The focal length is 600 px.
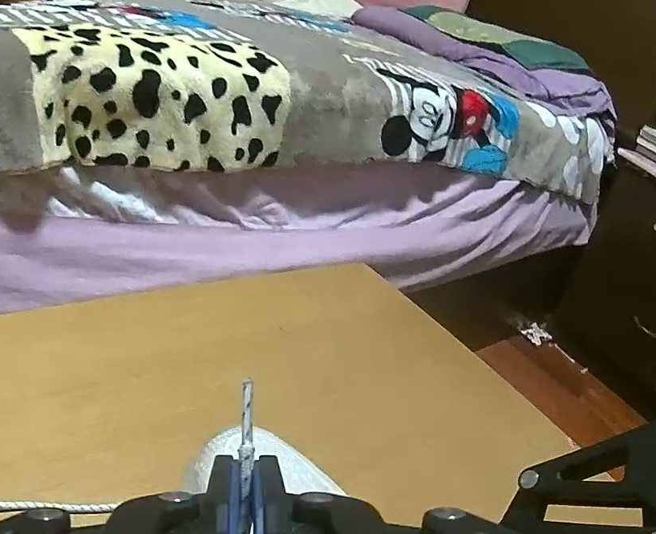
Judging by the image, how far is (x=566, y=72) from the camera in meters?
1.24

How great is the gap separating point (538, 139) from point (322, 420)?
2.704 feet

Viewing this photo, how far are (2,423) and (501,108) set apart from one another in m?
0.90

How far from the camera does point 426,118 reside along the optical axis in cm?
83.2

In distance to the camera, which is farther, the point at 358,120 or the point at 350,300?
the point at 358,120

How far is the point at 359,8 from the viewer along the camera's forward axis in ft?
4.92

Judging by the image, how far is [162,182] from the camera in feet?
1.94

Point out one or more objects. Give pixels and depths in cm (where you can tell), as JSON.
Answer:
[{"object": "bed", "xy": [160, 215], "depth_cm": 60.1}, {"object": "white speckled lace", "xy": [245, 405]}]

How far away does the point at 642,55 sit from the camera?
130.6cm

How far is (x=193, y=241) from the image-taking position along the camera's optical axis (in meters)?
0.62

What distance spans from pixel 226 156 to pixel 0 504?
1.416ft

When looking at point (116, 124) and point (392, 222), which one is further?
point (392, 222)

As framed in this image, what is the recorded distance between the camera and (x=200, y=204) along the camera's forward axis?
2.083ft

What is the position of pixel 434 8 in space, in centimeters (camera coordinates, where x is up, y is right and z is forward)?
(68.4, 29.5, 146.8)

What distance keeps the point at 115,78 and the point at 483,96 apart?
639 millimetres

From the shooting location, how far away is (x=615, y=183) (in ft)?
4.05

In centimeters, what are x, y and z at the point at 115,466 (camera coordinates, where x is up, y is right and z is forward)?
(-12.4, -13.1, 34.1)

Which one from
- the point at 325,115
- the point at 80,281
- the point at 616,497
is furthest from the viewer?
the point at 325,115
